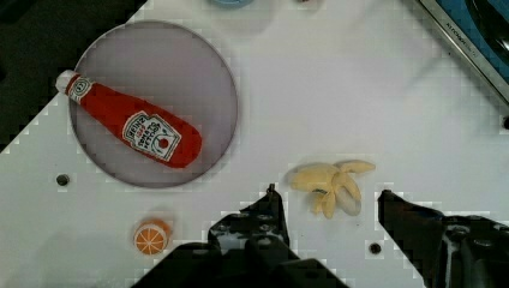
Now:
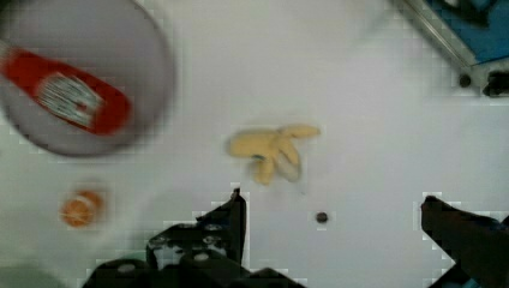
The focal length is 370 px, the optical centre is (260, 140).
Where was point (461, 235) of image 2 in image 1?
on the gripper
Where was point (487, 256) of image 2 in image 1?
on the gripper
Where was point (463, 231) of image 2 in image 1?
on the gripper
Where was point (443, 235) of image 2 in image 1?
on the gripper
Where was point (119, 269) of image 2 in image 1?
on the gripper
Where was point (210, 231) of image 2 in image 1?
on the gripper
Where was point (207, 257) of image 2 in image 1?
on the gripper
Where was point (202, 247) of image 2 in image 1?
on the gripper
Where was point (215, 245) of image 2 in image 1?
on the gripper
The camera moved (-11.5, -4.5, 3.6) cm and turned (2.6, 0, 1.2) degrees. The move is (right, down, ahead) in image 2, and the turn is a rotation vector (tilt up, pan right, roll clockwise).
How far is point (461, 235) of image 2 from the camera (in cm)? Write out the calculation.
Same point in image 1: it moves with the camera, so can't triangulate
Depth by eye ≈ 13.7 cm
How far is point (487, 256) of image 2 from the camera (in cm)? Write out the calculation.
Same point in image 1: it moves with the camera, so can't triangulate
Depth by eye ≈ 12.1 cm
